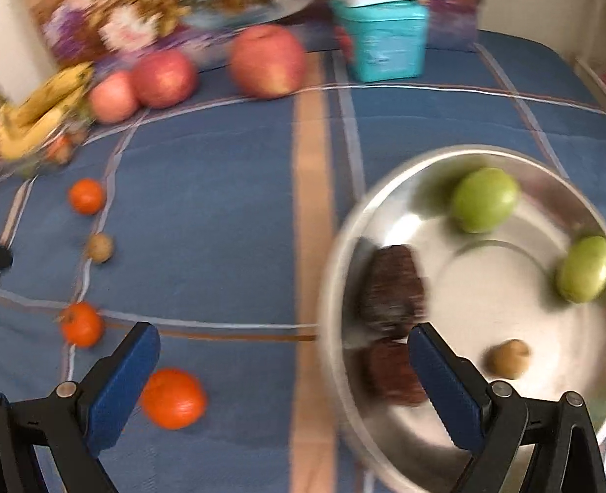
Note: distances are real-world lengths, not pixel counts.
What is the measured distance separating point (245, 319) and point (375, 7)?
27.2 centimetres

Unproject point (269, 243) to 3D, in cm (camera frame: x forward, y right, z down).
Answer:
(20.6, -2.3, -0.2)

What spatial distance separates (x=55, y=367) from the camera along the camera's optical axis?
186 millimetres

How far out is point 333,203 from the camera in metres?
0.209

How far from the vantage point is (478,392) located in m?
0.066

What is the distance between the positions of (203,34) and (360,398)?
0.391 metres

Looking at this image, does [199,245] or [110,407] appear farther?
[199,245]

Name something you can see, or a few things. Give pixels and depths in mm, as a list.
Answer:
- longan (508, 358): 136 mm

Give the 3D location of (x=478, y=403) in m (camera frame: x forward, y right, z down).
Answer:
(0.062, 0.046, 0.041)

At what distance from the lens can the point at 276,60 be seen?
233mm

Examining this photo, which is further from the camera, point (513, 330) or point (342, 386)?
point (513, 330)

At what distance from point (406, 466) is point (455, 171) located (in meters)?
0.183

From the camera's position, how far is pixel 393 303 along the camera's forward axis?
151 millimetres

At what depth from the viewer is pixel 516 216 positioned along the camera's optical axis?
0.186 m

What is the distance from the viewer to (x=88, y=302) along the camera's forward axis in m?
0.209

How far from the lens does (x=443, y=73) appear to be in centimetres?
26.4

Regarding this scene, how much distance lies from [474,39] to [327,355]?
389 mm

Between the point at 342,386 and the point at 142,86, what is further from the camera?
the point at 142,86
